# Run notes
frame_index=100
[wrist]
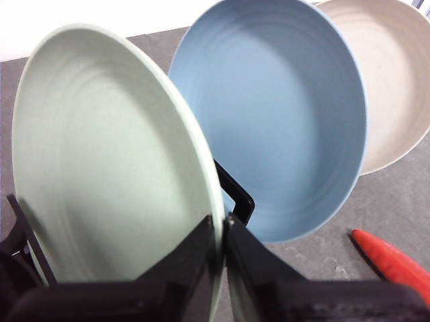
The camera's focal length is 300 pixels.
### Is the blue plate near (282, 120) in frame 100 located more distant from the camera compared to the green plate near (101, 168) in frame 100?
Yes.

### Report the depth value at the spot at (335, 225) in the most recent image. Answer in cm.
34.3

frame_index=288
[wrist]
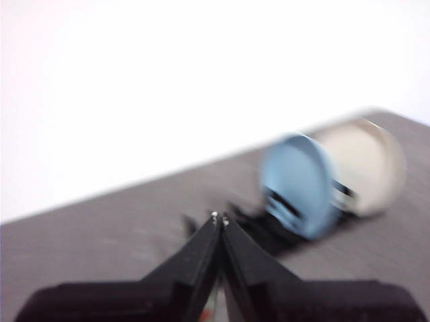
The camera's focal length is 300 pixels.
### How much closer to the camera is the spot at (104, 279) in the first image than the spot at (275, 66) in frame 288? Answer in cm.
71.6

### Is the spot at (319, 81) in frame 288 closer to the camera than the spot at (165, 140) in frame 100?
No.

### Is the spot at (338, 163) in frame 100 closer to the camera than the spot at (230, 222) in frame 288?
No.

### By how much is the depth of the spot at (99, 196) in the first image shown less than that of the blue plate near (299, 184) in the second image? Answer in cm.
44.7

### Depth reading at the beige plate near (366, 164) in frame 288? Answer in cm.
66.7

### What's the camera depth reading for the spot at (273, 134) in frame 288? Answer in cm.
101.9

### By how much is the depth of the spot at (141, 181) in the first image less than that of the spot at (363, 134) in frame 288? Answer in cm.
51.7

